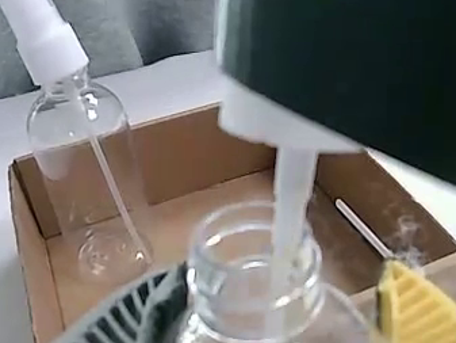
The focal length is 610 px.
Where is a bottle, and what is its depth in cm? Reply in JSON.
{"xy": [79, 130], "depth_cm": 27.7}
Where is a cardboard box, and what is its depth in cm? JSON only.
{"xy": [199, 168], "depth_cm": 36.6}
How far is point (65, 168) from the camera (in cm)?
28.6
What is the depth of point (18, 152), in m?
0.420
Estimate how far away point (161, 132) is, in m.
0.346
